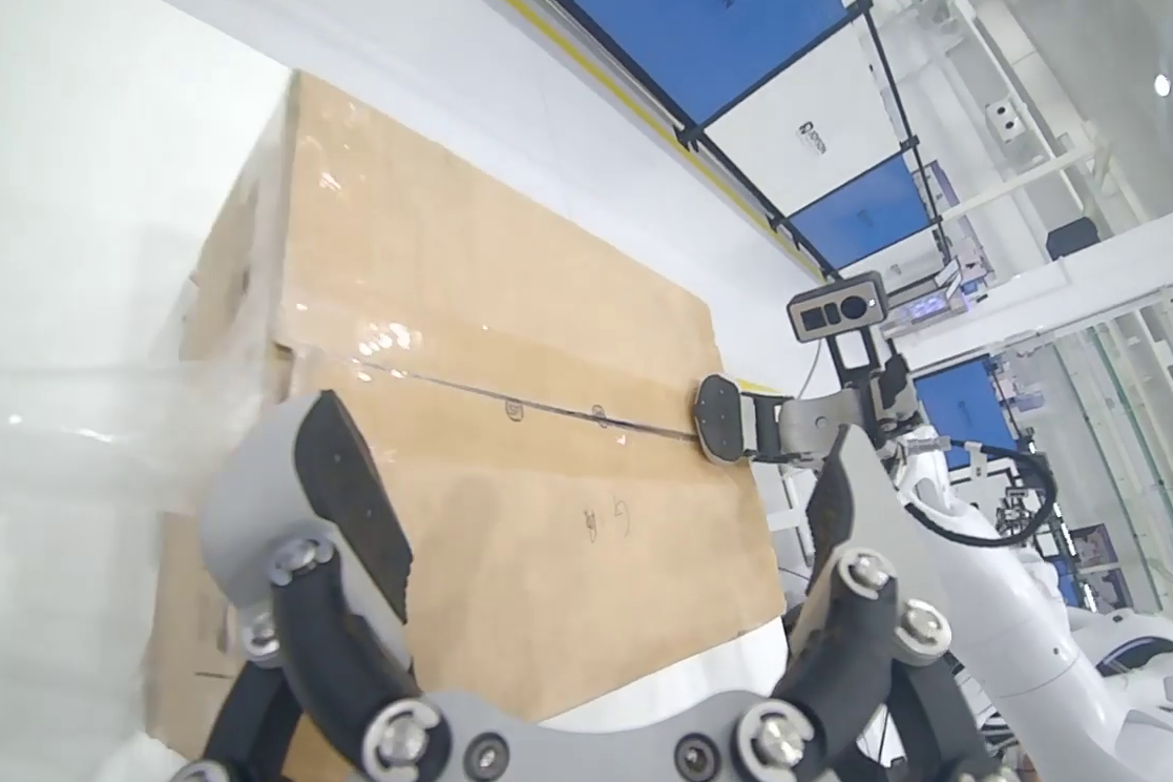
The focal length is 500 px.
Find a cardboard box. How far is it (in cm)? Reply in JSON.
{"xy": [481, 336], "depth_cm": 20.9}
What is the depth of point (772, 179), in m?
3.434
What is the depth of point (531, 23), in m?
2.053
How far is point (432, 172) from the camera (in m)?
0.214
